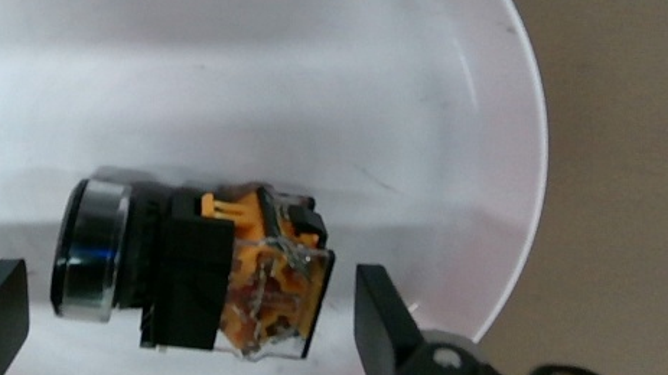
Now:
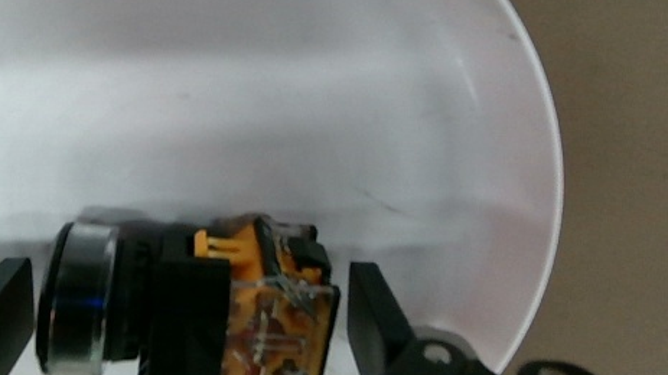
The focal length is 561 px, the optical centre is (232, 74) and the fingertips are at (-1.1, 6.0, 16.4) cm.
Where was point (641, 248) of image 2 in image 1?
[612, 239]
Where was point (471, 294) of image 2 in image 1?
[453, 273]
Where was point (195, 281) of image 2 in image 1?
[201, 238]
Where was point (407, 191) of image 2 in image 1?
[401, 171]
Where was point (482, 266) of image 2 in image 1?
[466, 247]
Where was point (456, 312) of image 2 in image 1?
[438, 289]
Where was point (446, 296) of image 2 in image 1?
[430, 274]
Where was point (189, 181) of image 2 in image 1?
[198, 149]
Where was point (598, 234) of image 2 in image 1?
[574, 225]
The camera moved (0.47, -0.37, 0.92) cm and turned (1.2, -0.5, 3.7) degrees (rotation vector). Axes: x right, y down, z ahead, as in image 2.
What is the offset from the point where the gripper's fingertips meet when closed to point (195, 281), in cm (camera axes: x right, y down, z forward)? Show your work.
Match in image 1: (201, 238)
Lens distortion: small
Without the rotation = (201, 238) rotated by (-1.2, 0.5, -3.7) degrees = (217, 252)
Parallax in y = 252 - 281 = -29 px
Pixels from centre = 252 - 74 = 178 px
Depth = (focal length * move down - pixels from centre * move ahead) / parallax = (561 * (-0.37) - 178 * 0.92) / (-29) = (-207.57 - 163.76) / (-29) = -371.33 / (-29) = 12.8 cm
Right of the camera = (x - centre x) * depth / focal length = (195 - 232) * 12.8 / 561 = -0.8 cm
Down from the camera = (y - centre y) * depth / focal length = (281 - 74) * 12.8 / 561 = 4.7 cm
From the fingertips = (right, down, depth) - fingertips = (-0.8, 4.7, 12.8) - (-1.1, 6.0, 16.4) = (0.3, -1.3, -3.6) cm
Would closing now pinch that exact spot? maybe
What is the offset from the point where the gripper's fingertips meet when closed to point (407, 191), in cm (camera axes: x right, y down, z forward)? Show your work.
Match in image 1: (401, 171)
Lens distortion: small
Without the rotation = (401, 171) rotated by (-1.2, 0.5, -3.7) degrees = (413, 172)
Parallax in y = 172 - 191 = -19 px
Pixels from centre = 172 - 74 = 98 px
Depth = (focal length * move down - pixels from centre * move ahead) / parallax = (561 * (-0.37) - 98 * 0.92) / (-19) = (-207.57 - 90.16) / (-19) = -297.73 / (-19) = 15.7 cm
Right of the camera = (x - centre x) * depth / focal length = (407 - 232) * 15.7 / 561 = 4.9 cm
Down from the camera = (y - centre y) * depth / focal length = (191 - 74) * 15.7 / 561 = 3.3 cm
From the fingertips = (right, down, depth) - fingertips = (4.9, 3.3, 15.7) - (-1.1, 6.0, 16.4) = (6.0, -2.7, -0.7) cm
Would closing now pinch that exact spot? no
